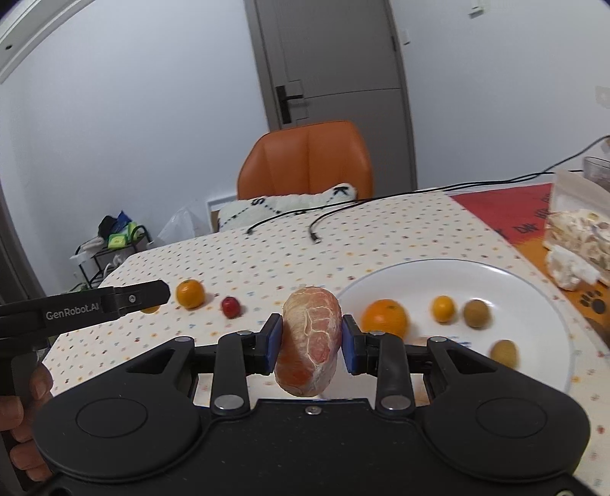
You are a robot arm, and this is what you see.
farther from camera: the point at (286, 78) or the point at (320, 145)? Answer: the point at (286, 78)
Please verify whether the lens is less than 500 mm from the point at (348, 20). Write 1 for yes and 0 for no. Answer: 0
Where along the depth axis is the point at (256, 242), counting from the camera (millimeters)? Answer: about 495 mm
does the camera sit more than 200 mm from the point at (548, 284)
Write 1 for yes and 0 for no. Answer: 1
Tell me the distance from the camera to the point at (271, 38). I need it in millimeters. Answer: about 1322 mm
how far is the point at (320, 145) from the point at (348, 20) in real life
I need it in millimeters. Answer: about 1138 mm
Please report the distance between the lens and the point at (459, 337). I need it in millimeters. Answer: about 218 mm
Between the point at (459, 337) and the point at (271, 38), how far is it (millimeters)? Answer: about 1774 mm
